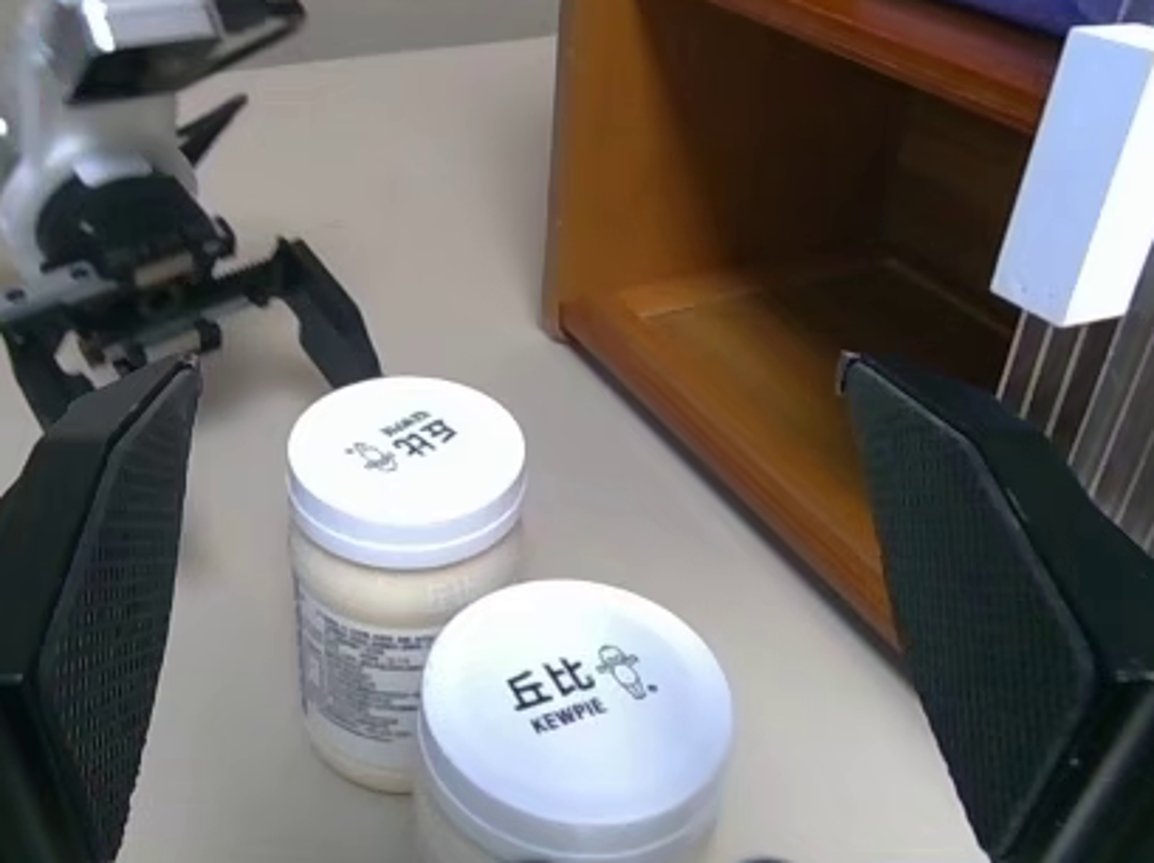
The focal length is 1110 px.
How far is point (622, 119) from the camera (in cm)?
41.0
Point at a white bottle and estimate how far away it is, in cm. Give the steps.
Position in the image: (574, 703)
Endpoints: (421, 733), (732, 733)
Size in the image = 732 - 421 = 311 px
True size ~ 5.4 cm
Distance = focal length * true size / size in the image = 1110 * 5.4 / 311 = 19.3 cm
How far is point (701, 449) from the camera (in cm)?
37.7
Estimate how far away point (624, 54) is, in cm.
39.7
